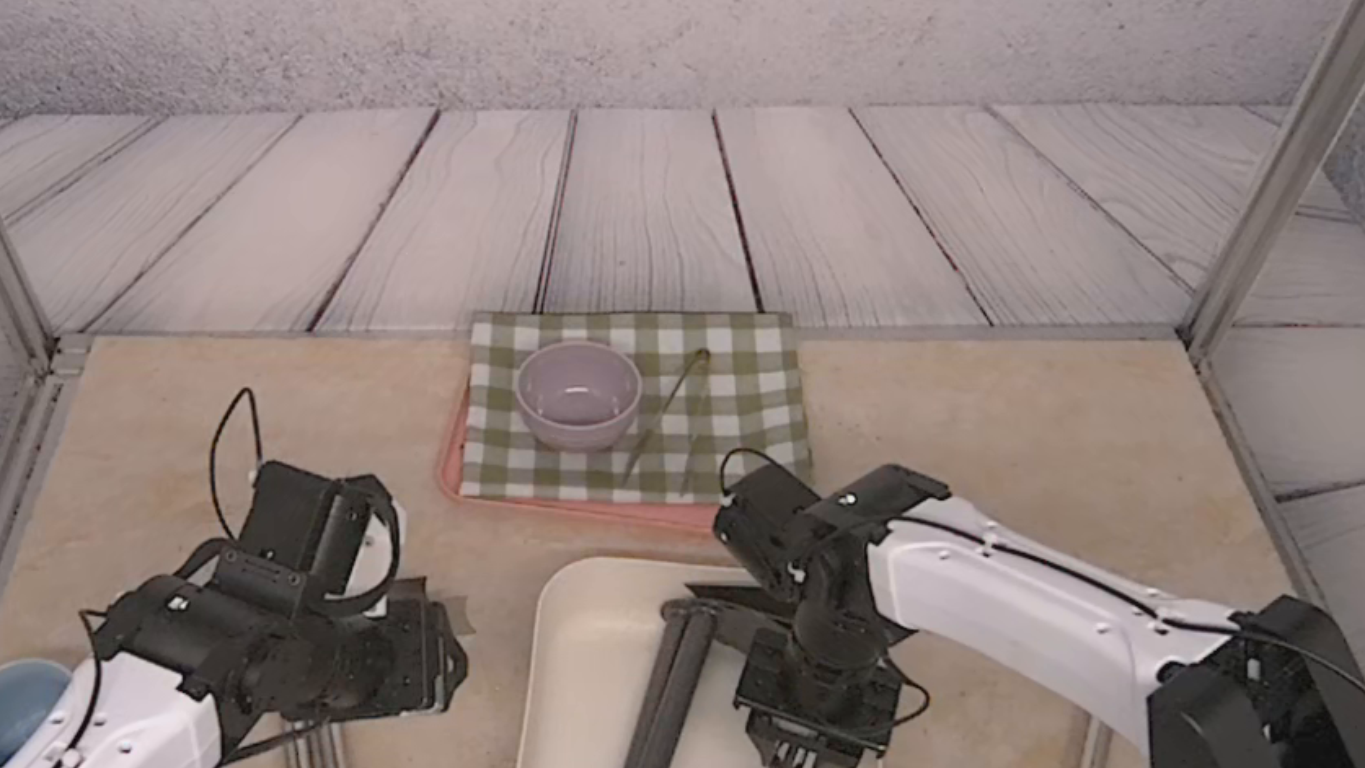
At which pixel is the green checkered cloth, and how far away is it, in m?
(690, 367), 1.195 m
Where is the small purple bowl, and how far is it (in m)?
(576, 395), 1.140 m
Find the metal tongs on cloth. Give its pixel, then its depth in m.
(698, 362), 1.200 m
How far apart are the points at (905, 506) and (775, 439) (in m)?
0.47
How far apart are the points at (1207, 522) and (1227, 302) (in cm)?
25.2
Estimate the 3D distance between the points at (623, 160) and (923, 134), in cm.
26.8
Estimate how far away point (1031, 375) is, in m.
1.22
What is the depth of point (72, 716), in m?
0.52
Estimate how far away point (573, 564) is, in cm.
96.5
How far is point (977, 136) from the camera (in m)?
1.11
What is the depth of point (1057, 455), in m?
1.15
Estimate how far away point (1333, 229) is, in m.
1.07
